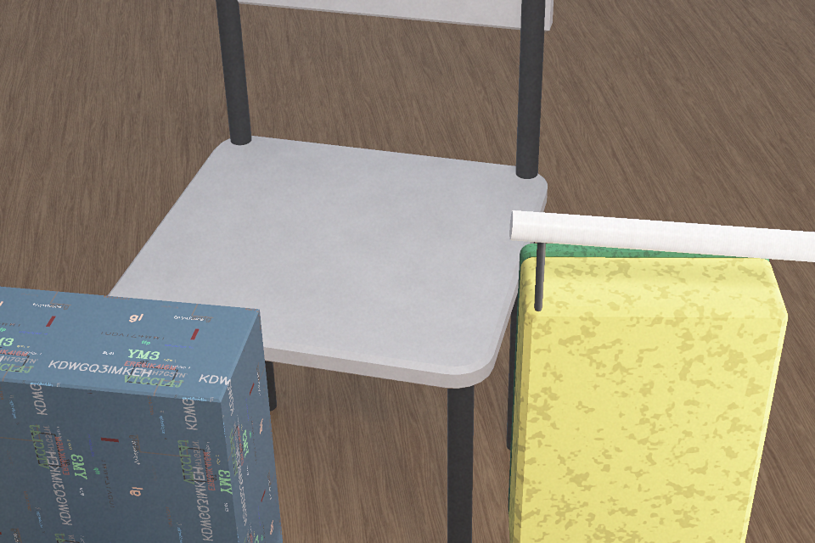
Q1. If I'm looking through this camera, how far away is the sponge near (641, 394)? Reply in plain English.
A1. That's 381 mm.

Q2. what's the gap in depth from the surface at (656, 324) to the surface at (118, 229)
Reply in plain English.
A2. The surface at (118, 229) is farther by 2089 mm.

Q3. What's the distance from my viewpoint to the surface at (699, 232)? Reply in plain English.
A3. About 349 mm.

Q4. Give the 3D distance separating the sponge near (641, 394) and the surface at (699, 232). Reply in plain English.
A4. It comes to 56 mm.

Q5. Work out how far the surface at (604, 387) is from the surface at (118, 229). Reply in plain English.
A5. Straight line: 2157 mm.

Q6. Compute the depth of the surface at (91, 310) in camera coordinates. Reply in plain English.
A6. Maybe 493 mm.

